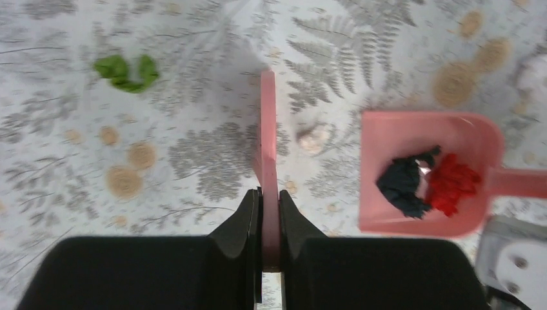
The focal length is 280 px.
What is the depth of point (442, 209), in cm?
29.8
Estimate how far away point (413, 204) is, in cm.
30.2
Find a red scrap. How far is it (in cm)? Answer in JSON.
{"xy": [455, 180], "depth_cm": 28.1}
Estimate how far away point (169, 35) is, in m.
0.259
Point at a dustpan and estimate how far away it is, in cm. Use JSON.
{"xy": [401, 134], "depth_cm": 29.1}
